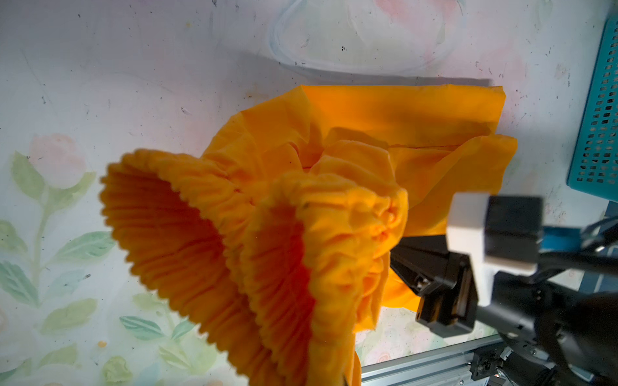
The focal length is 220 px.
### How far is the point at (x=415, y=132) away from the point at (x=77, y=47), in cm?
36.3 cm

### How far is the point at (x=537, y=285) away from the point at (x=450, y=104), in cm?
22.5 cm

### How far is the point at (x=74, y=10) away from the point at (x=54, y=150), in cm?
11.0 cm

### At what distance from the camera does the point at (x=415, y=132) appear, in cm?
30.8 cm

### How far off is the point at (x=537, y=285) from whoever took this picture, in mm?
184 mm

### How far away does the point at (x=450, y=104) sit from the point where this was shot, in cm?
31.3 cm

